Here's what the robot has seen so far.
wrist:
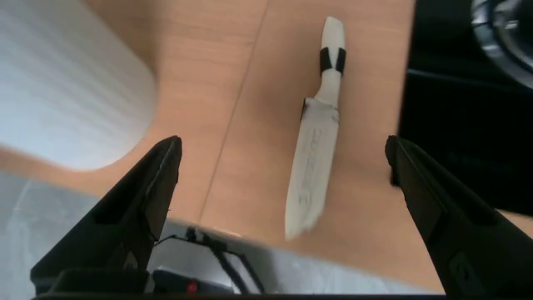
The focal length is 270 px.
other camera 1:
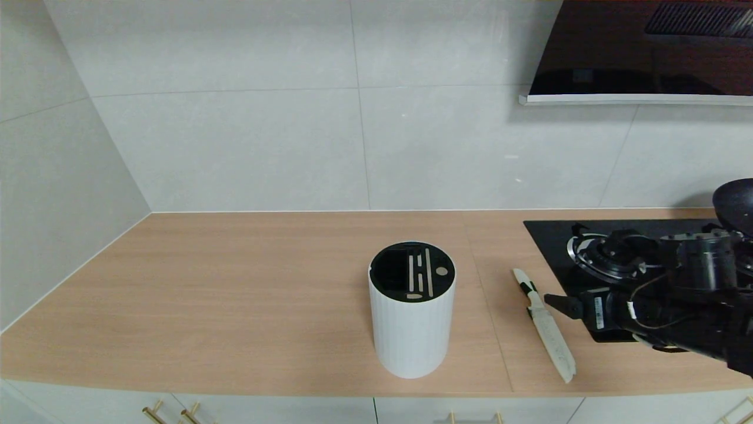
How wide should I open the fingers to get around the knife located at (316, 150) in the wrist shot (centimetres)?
That'd be about 4.4 centimeters.
